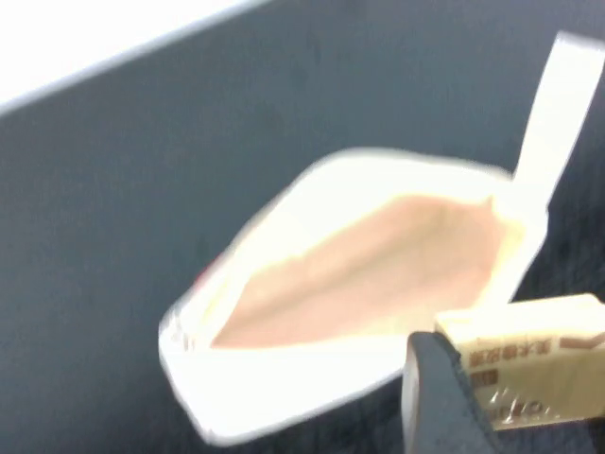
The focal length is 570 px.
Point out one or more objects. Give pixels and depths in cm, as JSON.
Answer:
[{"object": "pencil case", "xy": [359, 274], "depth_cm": 36.3}, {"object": "pale-yellow eraser", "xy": [544, 345], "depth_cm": 11.3}]

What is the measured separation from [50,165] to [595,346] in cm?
34.6

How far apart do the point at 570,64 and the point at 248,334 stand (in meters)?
0.318

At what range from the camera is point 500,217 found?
0.389 meters

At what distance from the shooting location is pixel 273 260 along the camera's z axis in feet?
1.187

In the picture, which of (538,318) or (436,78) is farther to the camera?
(436,78)

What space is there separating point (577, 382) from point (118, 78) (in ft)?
1.187

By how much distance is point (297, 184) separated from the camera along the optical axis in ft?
1.261

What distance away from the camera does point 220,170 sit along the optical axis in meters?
0.382

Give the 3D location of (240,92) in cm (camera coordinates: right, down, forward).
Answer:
(-4.1, -10.0, 40.3)

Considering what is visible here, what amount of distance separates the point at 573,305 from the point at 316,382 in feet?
0.760

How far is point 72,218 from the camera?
0.362m

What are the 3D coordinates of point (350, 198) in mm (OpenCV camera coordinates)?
(34, -25, 383)

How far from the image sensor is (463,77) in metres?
0.424

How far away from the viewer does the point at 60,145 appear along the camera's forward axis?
377 millimetres

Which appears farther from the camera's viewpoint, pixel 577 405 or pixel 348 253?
pixel 348 253

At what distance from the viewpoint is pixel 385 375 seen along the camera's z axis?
1.117ft

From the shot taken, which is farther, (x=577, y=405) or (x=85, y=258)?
(x=85, y=258)
